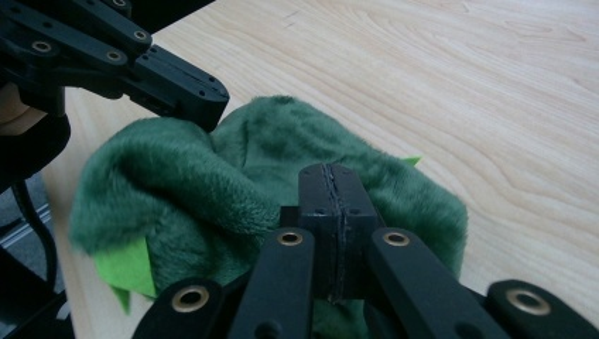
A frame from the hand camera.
> In this picture, how far from the camera is the spot at (24, 108)?
Maybe 15.5 centimeters.
> In this picture, how far from the camera is the spot at (452, 223)?
Maybe 10.5 centimeters.
> In this picture, how far from the camera is the spot at (140, 187)?
Maybe 9.9 centimeters.
> In this picture, how far from the camera is the spot at (120, 173)?
Maybe 9.7 centimeters.
> In this picture, how far from the camera is the spot at (105, 93)?
Maybe 13.2 centimeters.
> In this picture, how far from the camera is the spot at (324, 65)?
Maybe 29.5 centimeters.
